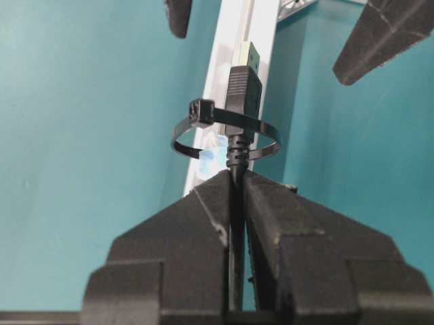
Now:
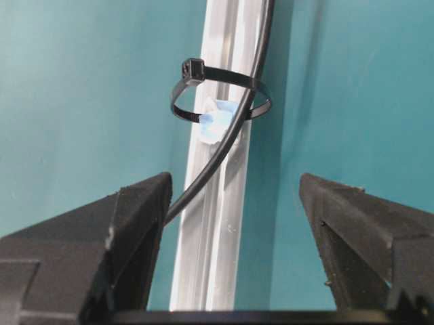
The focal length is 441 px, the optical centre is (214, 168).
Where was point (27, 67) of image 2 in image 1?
[18, 81]
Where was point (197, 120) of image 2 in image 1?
[197, 156]
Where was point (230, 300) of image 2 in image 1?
out of view
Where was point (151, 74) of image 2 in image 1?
[150, 99]
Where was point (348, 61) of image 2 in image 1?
[357, 103]
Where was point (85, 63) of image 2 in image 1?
[81, 82]
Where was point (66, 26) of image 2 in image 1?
[63, 40]
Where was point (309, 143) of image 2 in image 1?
[311, 185]
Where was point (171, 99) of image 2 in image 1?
[173, 136]
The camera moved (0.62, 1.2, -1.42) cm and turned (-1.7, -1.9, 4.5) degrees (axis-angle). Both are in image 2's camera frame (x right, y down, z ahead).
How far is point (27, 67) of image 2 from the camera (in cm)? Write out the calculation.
Same point in image 1: (18, 81)
Lens distortion: small
Without the rotation = (18, 81) rotated by (1.7, 1.9, -4.5) degrees = (28, 84)
Shift in y = 84 - 67 = 17 px
Pixels from centre = 84 - 168 = -84 px
Depth = (focal length * move down - pixels from centre * move ahead) / shift = (441 * 1.2 - (-84) * (-1.42)) / 17 = (529.2 - 119.28) / 17 = 409.92 / 17 = 24.1 cm
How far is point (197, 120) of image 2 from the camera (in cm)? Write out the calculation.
Same point in image 1: (197, 156)
Lens distortion: small
Without the rotation = (197, 156) rotated by (1.7, 1.9, -4.5) degrees = (210, 144)
Shift in y = 144 - 120 = 24 px
Pixels from centre = 144 - 168 = -24 px
Depth = (focal length * move down - pixels from centre * move ahead) / shift = (441 * 1.2 - (-24) * (-1.42)) / 24 = (529.2 - 34.08) / 24 = 495.12 / 24 = 20.6 cm
